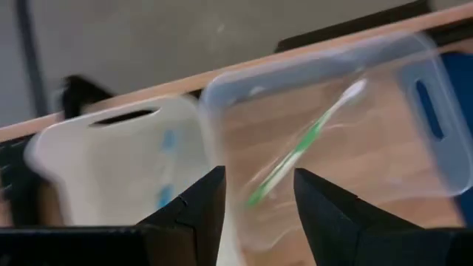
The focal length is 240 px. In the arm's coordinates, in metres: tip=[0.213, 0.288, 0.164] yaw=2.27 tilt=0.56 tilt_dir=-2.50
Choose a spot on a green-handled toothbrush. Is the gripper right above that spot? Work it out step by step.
Green-handled toothbrush: at (355, 89)
Spot straight below the gripper: (243, 182)
Gap right in the image ≈ 0.127 m
Gap up in the image ≈ 0.103 m
Image right, in the arm's axes = (cos(yaw), sin(yaw)) = (cos(2.27), sin(2.27)) = (-0.644, 0.765)
Image up, in the arm's axes = (-sin(yaw), cos(yaw)) = (-0.765, -0.644)
Move = gap right × image right + gap up × image up = 0.127 × (-0.644, 0.765) + 0.103 × (-0.765, -0.644) = (-0.161, 0.031) m
Target = tip + move = (0.213, 0.288) + (-0.161, 0.031) = (0.052, 0.319) m
Distance to move = √((-0.161)² + 0.031²) = 0.164 m
Lined up (within 0.02 m)? 0.164 ≥ 0.02, so no
